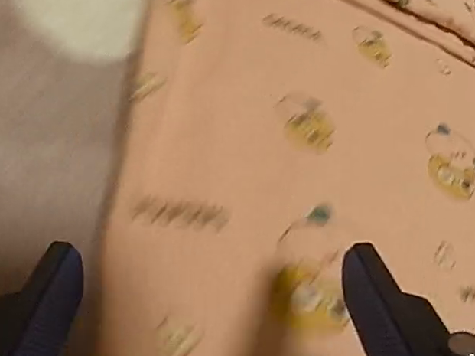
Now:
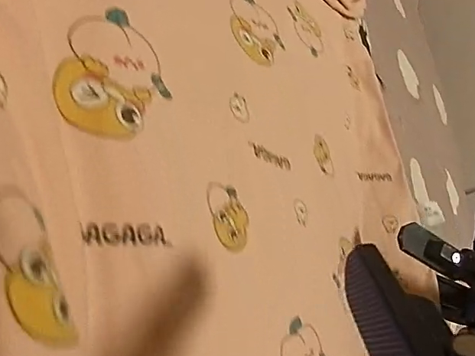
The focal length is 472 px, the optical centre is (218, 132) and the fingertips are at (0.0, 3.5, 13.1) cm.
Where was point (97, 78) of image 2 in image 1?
[308, 285]
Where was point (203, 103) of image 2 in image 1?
[412, 269]
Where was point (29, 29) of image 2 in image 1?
[234, 267]
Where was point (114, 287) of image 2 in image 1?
out of view
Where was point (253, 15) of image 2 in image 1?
[450, 147]
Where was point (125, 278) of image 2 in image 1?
out of view
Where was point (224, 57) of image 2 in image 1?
[427, 208]
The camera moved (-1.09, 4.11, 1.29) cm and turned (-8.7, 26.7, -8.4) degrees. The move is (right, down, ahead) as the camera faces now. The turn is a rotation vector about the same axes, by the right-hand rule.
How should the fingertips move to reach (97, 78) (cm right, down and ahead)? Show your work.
In image 1: (308, 285)
Lens distortion: too large to triangulate
Depth by eye ~ 13.5 cm
Right of the camera = (x - centre x) * depth / focal length = (97 - 218) * 13.5 / 472 = -3.5 cm
Down from the camera = (y - centre y) * depth / focal length = (78 - 132) * 13.5 / 472 = -1.5 cm
From the fingertips = (right, down, depth) - fingertips = (-3.5, -1.5, 13.5) - (0.0, 3.5, 13.1) = (-3.5, -5.0, 0.4) cm
Between the fingers? no
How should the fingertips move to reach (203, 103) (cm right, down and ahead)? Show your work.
In image 1: (412, 269)
Lens distortion: too large to triangulate
Depth by eye ~ 17.8 cm
Right of the camera = (x - centre x) * depth / focal length = (203 - 218) * 17.8 / 472 = -0.6 cm
Down from the camera = (y - centre y) * depth / focal length = (103 - 132) * 17.8 / 472 = -1.1 cm
From the fingertips = (right, down, depth) - fingertips = (-0.6, -1.1, 17.8) - (0.0, 3.5, 13.1) = (-0.6, -4.6, 4.7) cm
Between the fingers? no
